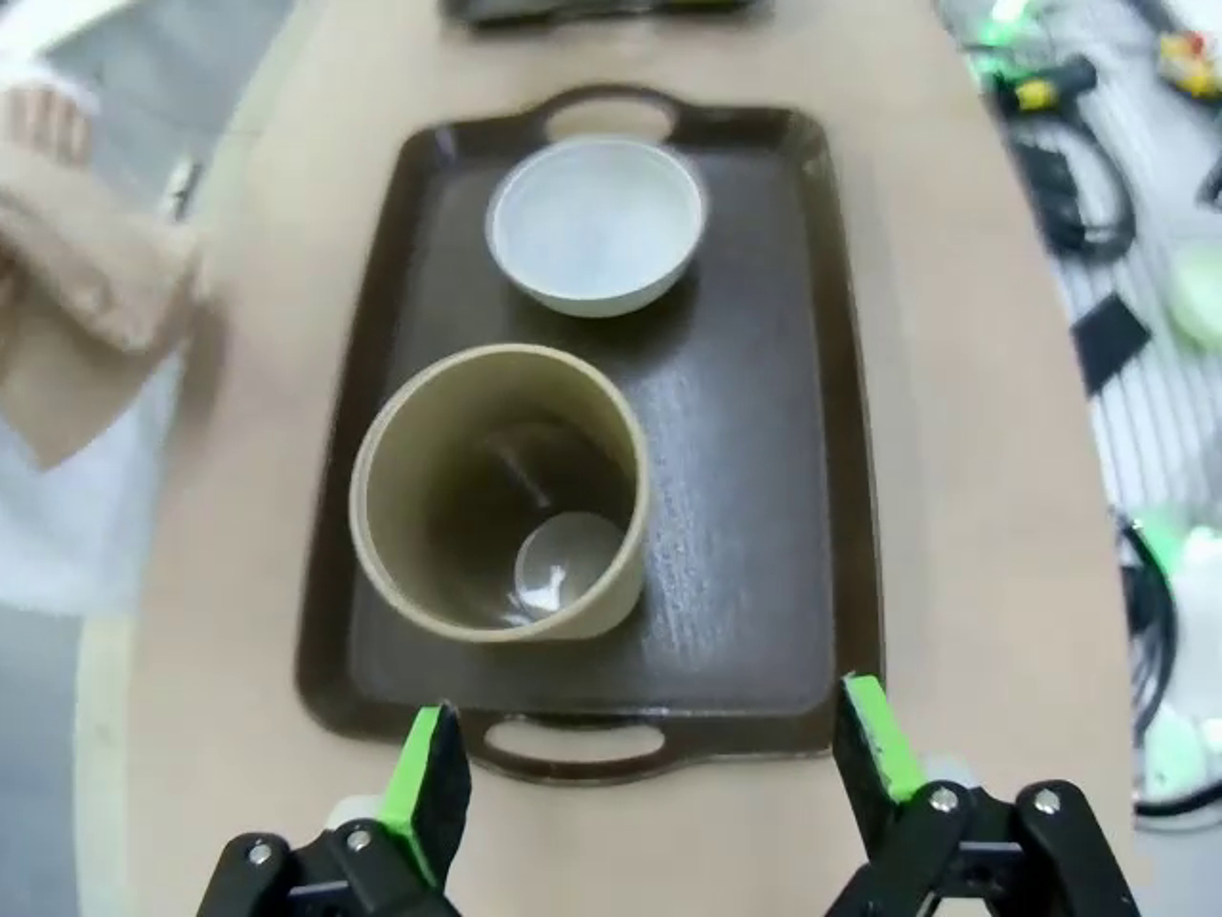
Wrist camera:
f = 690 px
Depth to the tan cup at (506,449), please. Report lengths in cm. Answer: Maybe 27.6 cm.
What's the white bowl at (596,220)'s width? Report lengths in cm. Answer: It's about 11.6 cm across.
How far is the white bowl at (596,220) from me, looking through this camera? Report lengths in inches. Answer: I'd estimate 15.7 in.
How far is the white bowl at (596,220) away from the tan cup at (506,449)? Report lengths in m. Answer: The distance is about 0.191 m.
